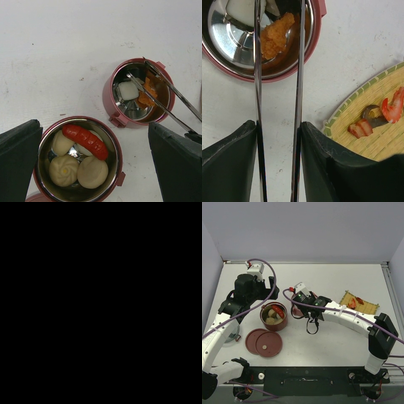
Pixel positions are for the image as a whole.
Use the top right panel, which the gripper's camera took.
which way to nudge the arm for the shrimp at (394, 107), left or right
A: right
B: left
A
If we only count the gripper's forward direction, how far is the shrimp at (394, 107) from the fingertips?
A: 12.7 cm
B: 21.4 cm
A
